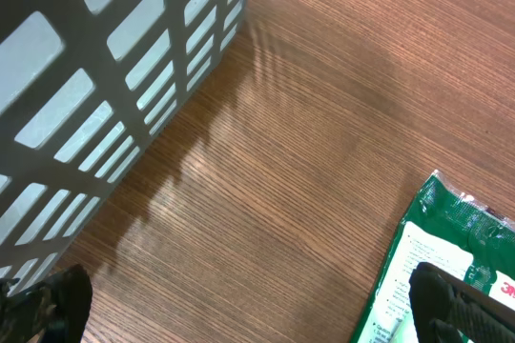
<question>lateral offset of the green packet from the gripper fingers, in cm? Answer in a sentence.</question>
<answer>The left/right displacement of the green packet relative to the tool tip is 15.2 cm right.</answer>
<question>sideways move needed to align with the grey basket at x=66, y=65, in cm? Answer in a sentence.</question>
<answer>Centering the tool tip on the grey basket calls for a sideways translation of 5.2 cm left.</answer>
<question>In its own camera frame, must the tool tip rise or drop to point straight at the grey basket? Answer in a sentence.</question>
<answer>Pointing the TCP at the grey basket means moving it in the image up.</answer>
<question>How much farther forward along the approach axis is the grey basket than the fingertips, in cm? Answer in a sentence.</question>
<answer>Counting only the direction the gripper points, the grey basket is ahead of the jaw tips by 2.1 cm.</answer>
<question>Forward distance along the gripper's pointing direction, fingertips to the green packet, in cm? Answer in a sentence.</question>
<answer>Counting only the direction the gripper points, the green packet is ahead of the jaw tips by 11.7 cm.</answer>
